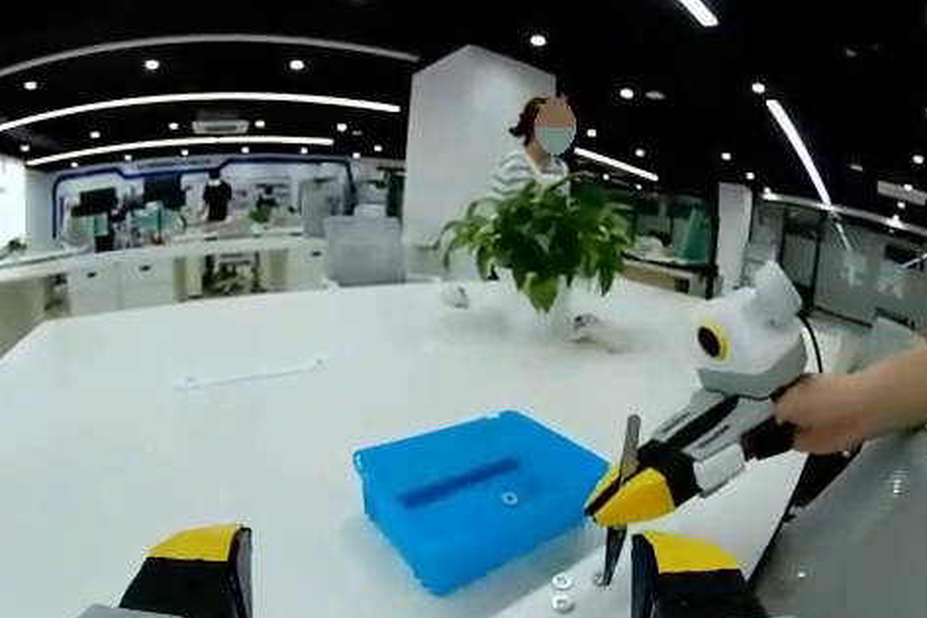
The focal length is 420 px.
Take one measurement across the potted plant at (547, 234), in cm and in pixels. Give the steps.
True size: about 29.3 cm
Edges: (490, 200), (617, 276)
Size in pixels = sqrt((617 - 490)^2 + (276 - 200)^2) = 148 px
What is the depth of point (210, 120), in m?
4.199
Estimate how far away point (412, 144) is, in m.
3.584
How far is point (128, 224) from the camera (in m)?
3.926
